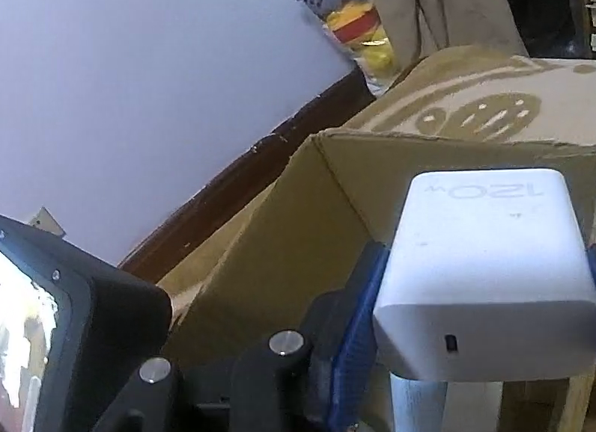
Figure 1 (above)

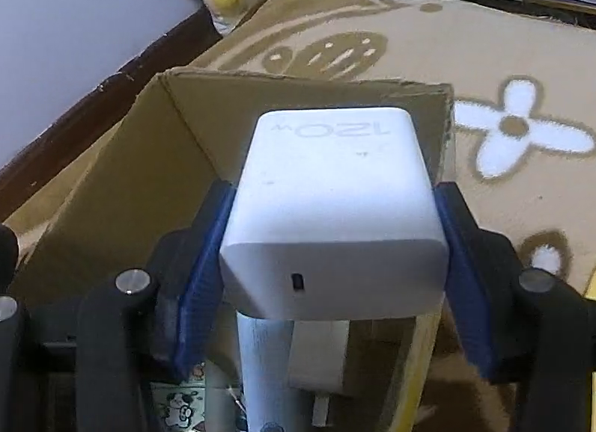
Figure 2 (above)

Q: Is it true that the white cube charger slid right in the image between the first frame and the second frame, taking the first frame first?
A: No
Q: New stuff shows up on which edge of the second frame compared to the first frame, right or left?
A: Right
